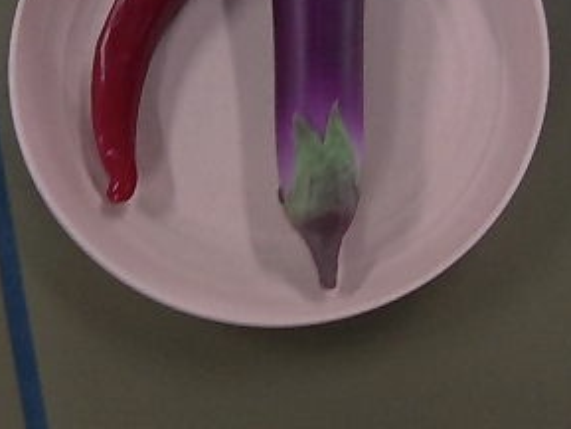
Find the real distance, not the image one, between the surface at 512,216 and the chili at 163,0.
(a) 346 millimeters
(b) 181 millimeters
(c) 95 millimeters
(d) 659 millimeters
b
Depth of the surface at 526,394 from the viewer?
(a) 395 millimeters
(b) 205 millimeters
a
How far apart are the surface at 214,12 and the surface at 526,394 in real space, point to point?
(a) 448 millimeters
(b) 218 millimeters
b
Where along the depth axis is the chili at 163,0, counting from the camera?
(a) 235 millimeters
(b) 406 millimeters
b
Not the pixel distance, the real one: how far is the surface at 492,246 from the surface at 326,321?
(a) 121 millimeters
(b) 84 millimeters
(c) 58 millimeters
b
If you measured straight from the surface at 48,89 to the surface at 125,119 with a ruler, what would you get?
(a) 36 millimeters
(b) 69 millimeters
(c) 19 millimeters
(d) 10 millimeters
a
